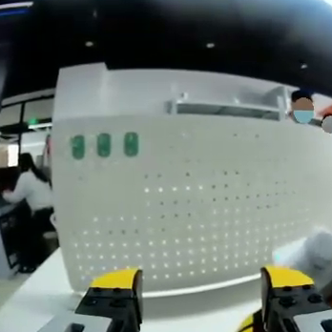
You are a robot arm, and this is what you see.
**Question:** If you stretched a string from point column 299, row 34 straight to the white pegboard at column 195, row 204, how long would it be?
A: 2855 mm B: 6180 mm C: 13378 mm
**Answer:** A

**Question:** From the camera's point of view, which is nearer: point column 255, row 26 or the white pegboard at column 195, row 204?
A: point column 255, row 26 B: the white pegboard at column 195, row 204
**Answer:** B

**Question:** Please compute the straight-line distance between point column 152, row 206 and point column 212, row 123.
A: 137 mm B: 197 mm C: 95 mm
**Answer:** B

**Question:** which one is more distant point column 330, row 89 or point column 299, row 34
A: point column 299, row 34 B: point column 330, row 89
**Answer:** B

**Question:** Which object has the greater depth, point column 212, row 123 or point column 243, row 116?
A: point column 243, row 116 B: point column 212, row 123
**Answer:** A

